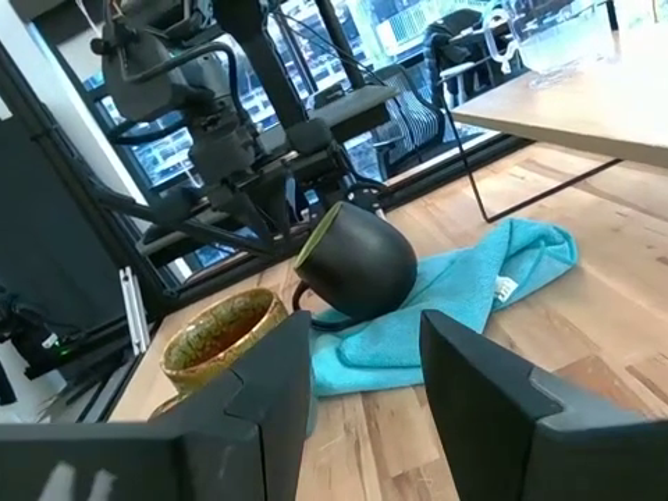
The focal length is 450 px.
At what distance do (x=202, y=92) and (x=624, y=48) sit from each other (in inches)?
15.34

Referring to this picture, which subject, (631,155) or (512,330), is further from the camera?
(512,330)

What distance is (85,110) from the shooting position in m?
3.341

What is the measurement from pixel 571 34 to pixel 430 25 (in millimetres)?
3127

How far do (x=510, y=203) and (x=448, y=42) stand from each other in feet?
9.456

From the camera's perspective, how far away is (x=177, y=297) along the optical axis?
31.85 inches

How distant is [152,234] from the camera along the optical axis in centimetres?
108.5

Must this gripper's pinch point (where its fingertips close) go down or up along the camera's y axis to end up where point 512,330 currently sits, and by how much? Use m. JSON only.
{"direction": "down", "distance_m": 0.048}

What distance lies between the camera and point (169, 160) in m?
3.496

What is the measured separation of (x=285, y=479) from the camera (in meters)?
0.072

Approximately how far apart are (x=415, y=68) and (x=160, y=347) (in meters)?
3.206

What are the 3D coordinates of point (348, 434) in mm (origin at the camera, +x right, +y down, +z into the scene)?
(11, 144, 350)

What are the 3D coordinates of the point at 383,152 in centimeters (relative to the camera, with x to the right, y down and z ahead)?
(29.2, -58.1, 267.3)

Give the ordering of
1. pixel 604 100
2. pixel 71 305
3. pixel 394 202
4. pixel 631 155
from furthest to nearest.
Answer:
1. pixel 71 305
2. pixel 394 202
3. pixel 604 100
4. pixel 631 155

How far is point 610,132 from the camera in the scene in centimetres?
26.3

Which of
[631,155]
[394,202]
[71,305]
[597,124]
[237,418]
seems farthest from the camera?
[71,305]

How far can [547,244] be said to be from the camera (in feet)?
1.431

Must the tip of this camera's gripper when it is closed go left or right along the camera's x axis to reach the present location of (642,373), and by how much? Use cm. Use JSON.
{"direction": "right", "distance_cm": 18.9}

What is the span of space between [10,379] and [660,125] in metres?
3.183

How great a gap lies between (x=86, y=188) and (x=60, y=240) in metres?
2.587

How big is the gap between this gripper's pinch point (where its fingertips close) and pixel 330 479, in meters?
0.255

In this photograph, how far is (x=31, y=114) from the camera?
657 millimetres

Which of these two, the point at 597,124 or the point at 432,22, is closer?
the point at 597,124

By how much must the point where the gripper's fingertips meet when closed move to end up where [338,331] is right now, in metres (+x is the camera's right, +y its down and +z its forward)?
(-0.004, 0.064, 0.350)

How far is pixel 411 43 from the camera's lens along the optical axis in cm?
333.8

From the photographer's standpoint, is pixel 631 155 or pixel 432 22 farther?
pixel 432 22

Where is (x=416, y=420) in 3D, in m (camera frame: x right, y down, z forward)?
(0.061, 0.126, 0.332)
